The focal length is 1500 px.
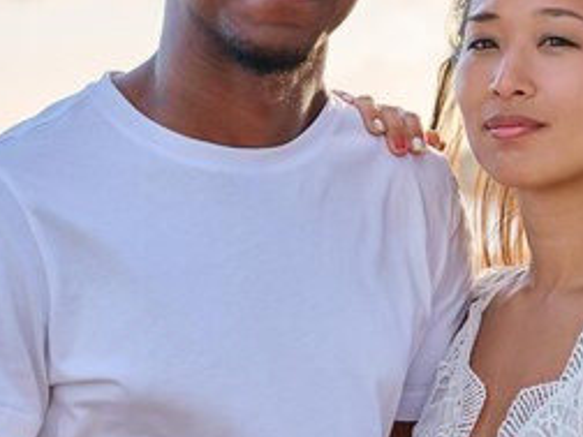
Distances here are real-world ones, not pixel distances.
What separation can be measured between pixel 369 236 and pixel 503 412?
37 centimetres

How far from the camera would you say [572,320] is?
98.9 inches

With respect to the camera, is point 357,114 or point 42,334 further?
point 357,114

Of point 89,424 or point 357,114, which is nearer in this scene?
point 89,424

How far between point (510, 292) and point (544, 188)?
0.79 ft

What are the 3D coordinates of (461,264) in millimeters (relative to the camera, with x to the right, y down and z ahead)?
(327, 89, 2880)

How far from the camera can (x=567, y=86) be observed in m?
2.55

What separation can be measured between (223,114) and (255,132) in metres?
0.07

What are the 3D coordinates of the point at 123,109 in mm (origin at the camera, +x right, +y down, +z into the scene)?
(-271, -177, 2460)

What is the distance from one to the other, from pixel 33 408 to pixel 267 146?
600mm

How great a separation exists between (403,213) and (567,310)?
1.15ft

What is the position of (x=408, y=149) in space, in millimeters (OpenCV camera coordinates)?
(216, -128, 2776)

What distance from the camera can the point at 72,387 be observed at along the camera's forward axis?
91.0 inches

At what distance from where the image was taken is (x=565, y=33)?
2578 mm

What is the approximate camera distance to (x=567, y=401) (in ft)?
7.74

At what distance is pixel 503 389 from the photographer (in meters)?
2.54

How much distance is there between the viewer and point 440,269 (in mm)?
2796

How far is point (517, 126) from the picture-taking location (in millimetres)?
2577

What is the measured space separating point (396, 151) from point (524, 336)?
42 cm

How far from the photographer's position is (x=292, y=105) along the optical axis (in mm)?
2594
